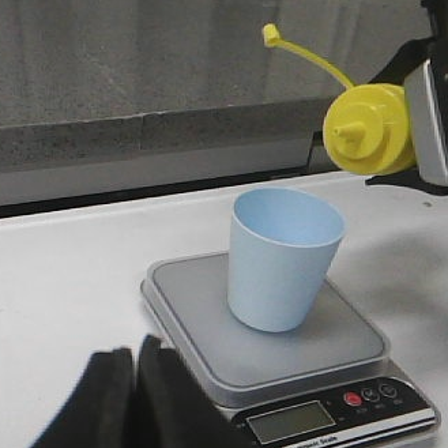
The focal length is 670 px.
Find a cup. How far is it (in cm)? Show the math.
Position in the image: (288, 232)
Edges: (274, 331), (292, 190)
Span in pixels = √((292 − 274)² + (331 − 190)²) = 142 px
Physical span ≈ 9.9 cm
Depth = focal length × physical span ÷ span in pixels = 670 × 9.9 ÷ 142 = 46.7 cm
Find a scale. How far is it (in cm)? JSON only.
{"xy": [315, 392], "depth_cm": 44.9}
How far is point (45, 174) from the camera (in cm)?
64.0
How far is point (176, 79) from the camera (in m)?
0.719
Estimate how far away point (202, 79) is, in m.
0.725
